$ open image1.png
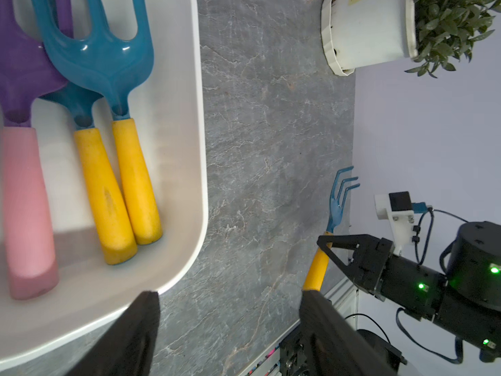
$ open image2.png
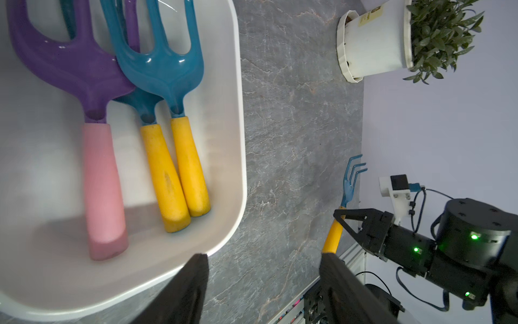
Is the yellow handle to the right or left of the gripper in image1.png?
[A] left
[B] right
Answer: [A]
